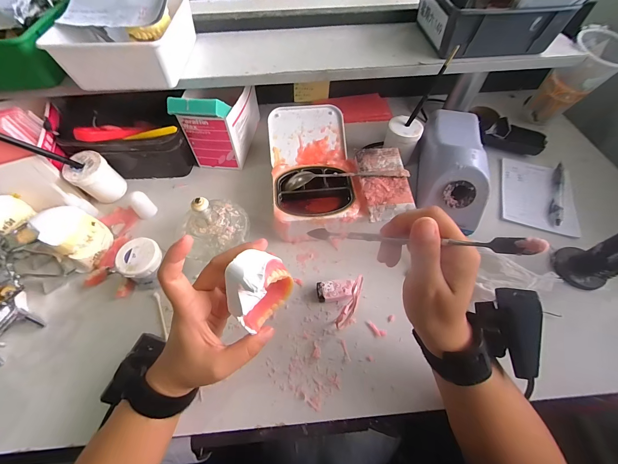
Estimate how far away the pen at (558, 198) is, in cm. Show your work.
Edges: (559, 162), (556, 226)
True span across the line of sight ≈ 10.3 cm
Apparent span = √((559 - 556)² + (226 - 162)²) = 64 px
Focal length ≈ 270 px
Depth = focal length × true span / apparent span = 270 × 10.3 / 64 = 43.5 cm
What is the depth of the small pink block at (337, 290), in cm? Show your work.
Edges: (316, 292), (353, 289)
True span across the line of sight ≈ 4.7 cm
Apparent span = √((353 - 316)² + (292 - 289)²) = 37 px
Depth = focal length × true span / apparent span = 270 × 4.7 / 37 = 34.3 cm
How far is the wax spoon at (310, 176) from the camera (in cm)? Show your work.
Edges: (284, 185), (407, 171)
True span across the line of sight ≈ 18.3 cm
Apparent span = √((407 - 284)² + (185 - 171)²) = 124 px
Depth = focal length × true span / apparent span = 270 × 18.3 / 124 = 39.8 cm
